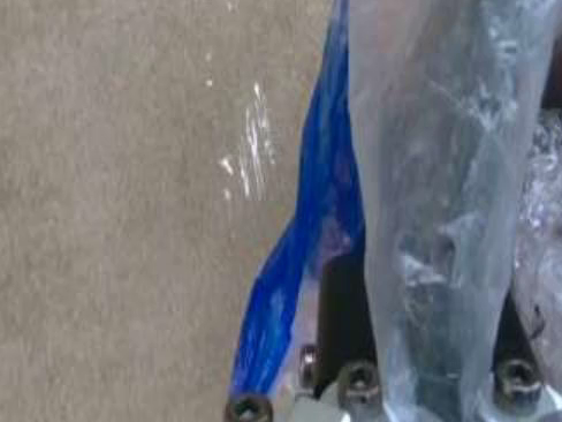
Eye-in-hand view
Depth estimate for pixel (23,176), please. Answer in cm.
about 39.1 cm
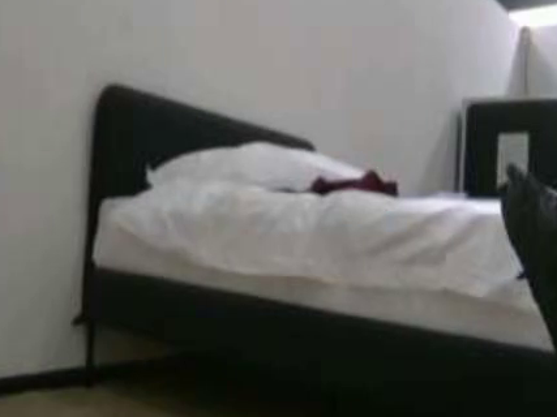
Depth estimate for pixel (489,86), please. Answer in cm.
about 516.3 cm
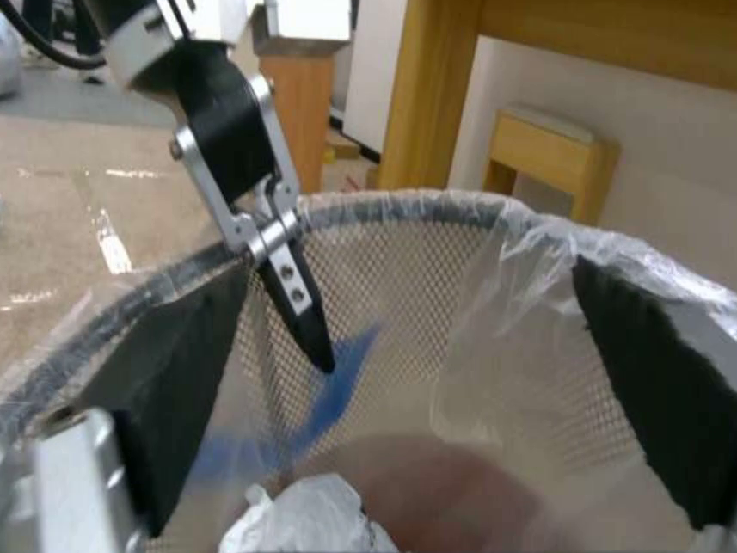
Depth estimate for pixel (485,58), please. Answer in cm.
about 165.6 cm
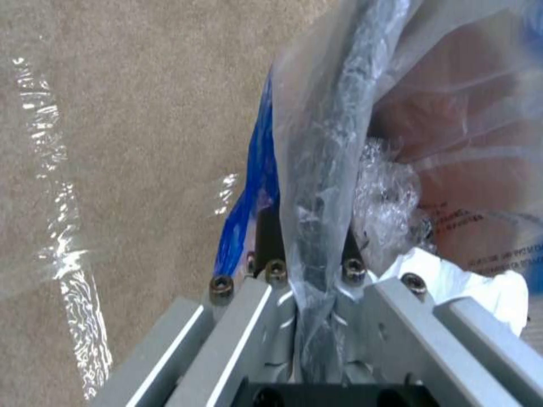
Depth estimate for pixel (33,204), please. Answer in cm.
about 36.9 cm
